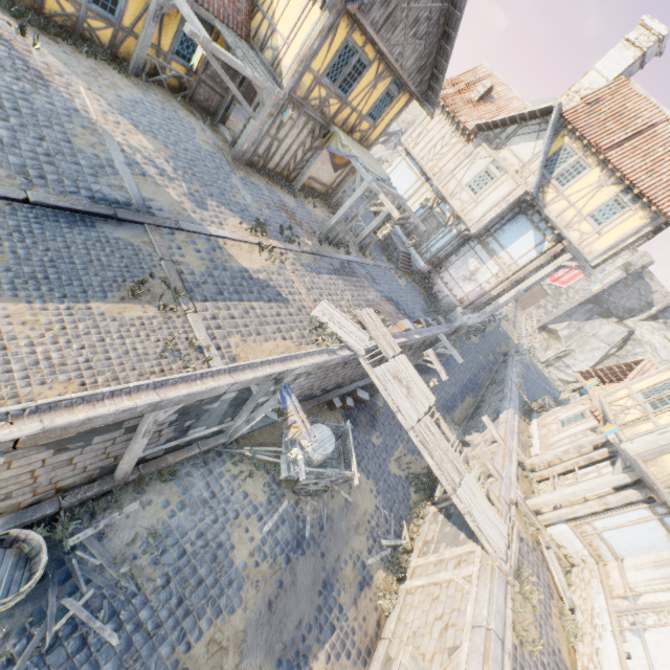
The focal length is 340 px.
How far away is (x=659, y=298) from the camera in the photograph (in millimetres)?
43531

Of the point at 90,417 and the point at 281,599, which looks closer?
the point at 90,417

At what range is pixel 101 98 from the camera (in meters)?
9.21

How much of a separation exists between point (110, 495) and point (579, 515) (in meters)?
14.3

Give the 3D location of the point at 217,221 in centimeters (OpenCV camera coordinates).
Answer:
(-338, -326, 961)

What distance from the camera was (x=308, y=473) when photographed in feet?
30.1

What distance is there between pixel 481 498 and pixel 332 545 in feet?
15.4

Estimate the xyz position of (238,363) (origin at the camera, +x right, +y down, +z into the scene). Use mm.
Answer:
(-2027, 603, 7012)

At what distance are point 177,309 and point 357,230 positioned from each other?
13.0 metres

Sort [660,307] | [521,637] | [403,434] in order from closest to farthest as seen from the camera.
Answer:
1. [521,637]
2. [403,434]
3. [660,307]

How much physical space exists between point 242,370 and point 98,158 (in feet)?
19.9

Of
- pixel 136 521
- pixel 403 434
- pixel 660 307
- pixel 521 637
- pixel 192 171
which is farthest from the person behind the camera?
pixel 660 307

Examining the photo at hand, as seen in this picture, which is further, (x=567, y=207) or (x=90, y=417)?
(x=567, y=207)

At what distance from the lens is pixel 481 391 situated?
920 inches

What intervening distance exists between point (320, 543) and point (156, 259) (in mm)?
8805

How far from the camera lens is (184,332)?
6.69 m

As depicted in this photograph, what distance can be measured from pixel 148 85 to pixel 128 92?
61.8 inches

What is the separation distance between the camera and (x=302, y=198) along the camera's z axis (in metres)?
15.2

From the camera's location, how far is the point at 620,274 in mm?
42469

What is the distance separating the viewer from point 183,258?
309 inches

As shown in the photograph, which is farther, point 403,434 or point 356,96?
point 403,434

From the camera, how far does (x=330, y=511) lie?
10.6m

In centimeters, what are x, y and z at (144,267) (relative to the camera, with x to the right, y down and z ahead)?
(-394, -140, 695)
